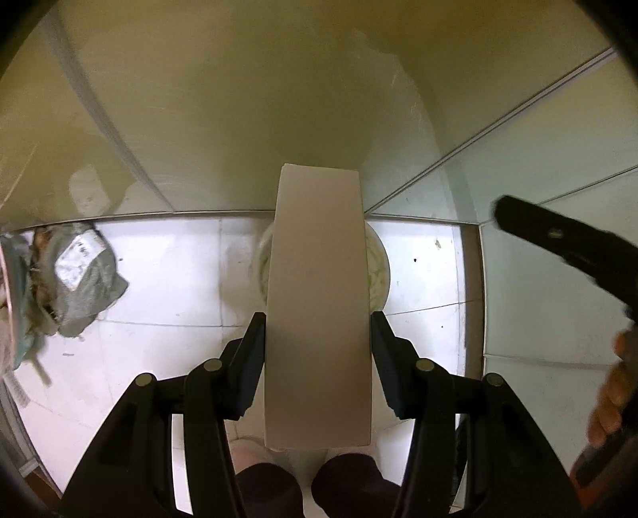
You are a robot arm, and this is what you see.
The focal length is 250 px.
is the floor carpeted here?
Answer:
No, the floor is white tile.
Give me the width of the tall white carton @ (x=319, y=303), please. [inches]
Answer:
2
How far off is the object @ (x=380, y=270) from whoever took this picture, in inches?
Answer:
13
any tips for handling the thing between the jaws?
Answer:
Grip it by its sides with light, even pressure so it doesn't get crushed.
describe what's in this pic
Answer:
A black gripper holds a long pale box above a white tiled floor, with someone's feet below, a round pale object behind the box, a grey bag-like bundle on the left, and a hand gripping a black device on the right.
